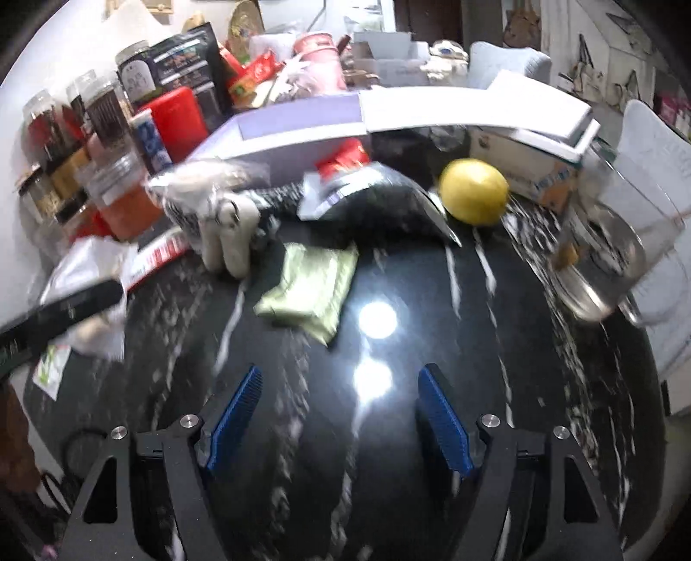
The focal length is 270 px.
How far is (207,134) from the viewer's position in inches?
13.18

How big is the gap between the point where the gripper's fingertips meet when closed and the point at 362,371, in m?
0.023

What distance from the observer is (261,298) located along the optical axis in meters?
0.189

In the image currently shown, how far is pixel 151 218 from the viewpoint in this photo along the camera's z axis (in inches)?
10.15

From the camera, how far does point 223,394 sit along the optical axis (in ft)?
0.288

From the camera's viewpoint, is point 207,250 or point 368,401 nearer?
point 368,401

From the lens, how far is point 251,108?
1.248 ft

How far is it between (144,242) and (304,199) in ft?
0.773

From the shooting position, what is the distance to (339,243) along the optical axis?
0.211 meters

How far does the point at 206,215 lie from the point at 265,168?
5.7 centimetres

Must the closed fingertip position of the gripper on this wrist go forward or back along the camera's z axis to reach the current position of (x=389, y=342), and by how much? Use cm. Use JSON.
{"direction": "forward", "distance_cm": 2.7}

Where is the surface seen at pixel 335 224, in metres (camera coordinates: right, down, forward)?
(-0.004, -0.061, 0.227)

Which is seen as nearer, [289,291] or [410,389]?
[410,389]

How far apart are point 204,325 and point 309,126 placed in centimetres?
37.7

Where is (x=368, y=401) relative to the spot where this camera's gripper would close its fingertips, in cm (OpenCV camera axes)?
(1.4, 2.2, 0.8)

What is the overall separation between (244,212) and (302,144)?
0.104 metres

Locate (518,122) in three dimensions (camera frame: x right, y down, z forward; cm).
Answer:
(18.9, -18.2, 18.9)

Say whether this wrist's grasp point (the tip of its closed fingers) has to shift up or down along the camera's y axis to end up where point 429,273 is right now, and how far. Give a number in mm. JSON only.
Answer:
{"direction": "up", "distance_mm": 51}

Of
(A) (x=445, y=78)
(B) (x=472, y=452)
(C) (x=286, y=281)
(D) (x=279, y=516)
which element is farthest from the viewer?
(A) (x=445, y=78)

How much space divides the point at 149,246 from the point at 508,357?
34.7 centimetres

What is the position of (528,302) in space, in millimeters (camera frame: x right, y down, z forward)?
(135, 6, 156)

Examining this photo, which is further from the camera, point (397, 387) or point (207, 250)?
point (207, 250)

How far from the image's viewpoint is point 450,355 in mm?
145

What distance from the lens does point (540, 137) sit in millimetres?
169

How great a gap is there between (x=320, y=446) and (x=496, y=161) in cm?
30.0

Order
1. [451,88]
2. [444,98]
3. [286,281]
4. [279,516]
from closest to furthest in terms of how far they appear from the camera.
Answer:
[279,516], [286,281], [444,98], [451,88]

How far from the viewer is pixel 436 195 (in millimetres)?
239
